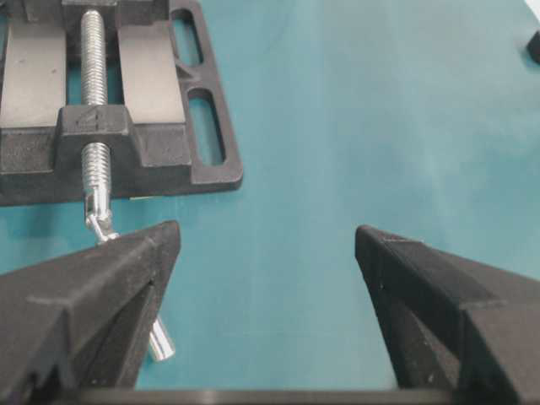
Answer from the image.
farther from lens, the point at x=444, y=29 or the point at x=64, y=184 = the point at x=444, y=29
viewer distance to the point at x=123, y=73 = 33cm
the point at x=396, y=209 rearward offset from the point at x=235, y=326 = 7cm
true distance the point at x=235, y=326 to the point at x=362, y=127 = 18cm
